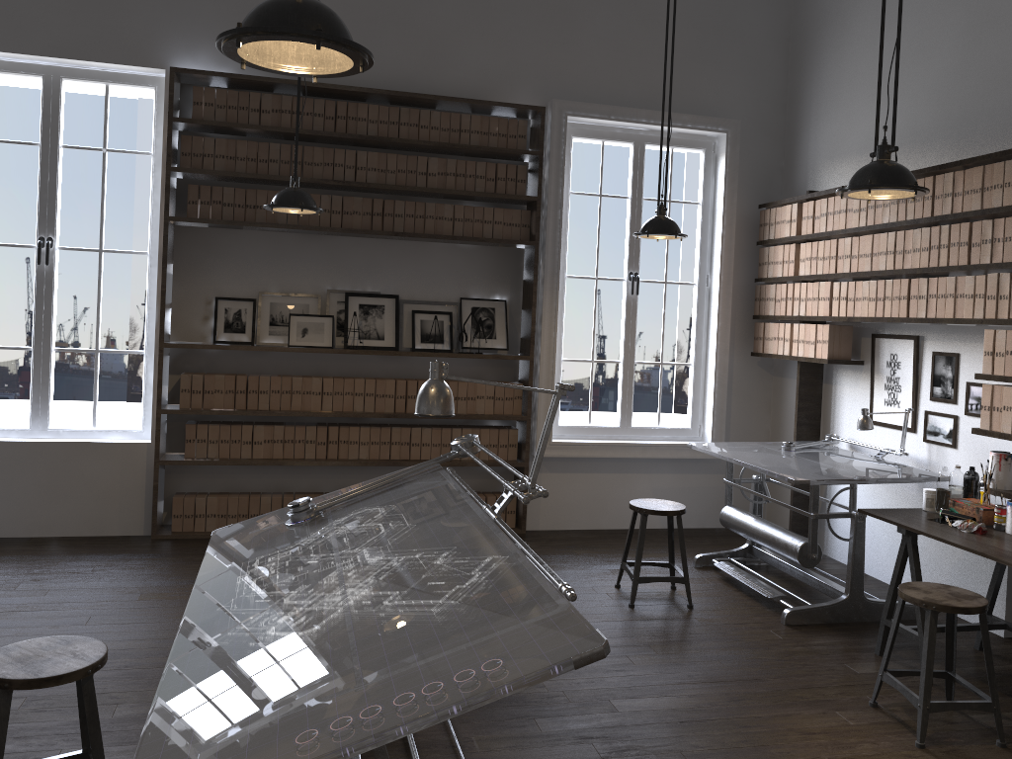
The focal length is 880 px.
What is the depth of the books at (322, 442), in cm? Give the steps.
Edge pixels: (322, 424), (320, 459)
Actual size: about 24.0 cm
Apparent size = sqrt((322 - 320)^2 + (459 - 424)^2) = 35 px
Distance = focal length * actual size / apparent size = 880 * 24.0 / 35 = 603.4 cm
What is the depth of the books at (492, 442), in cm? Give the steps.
Edge pixels: (495, 427), (495, 454)
Actual size: about 19.2 cm
Apparent size = 454 - 427 = 27 px
Distance = focal length * actual size / apparent size = 880 * 19.2 / 27 = 625.8 cm
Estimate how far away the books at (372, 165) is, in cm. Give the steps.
Edge pixels: (373, 151), (371, 183)
Actual size: about 21.8 cm
Apparent size = sqrt((373 - 371)^2 + (183 - 151)^2) = 32 px
Distance = focal length * actual size / apparent size = 880 * 21.8 / 32 = 599.5 cm
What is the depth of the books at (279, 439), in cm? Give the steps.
Edge pixels: (279, 424), (277, 459)
Actual size: about 23.4 cm
Apparent size = sqrt((279 - 277)^2 + (459 - 424)^2) = 35 px
Distance = focal length * actual size / apparent size = 880 * 23.4 / 35 = 588.3 cm
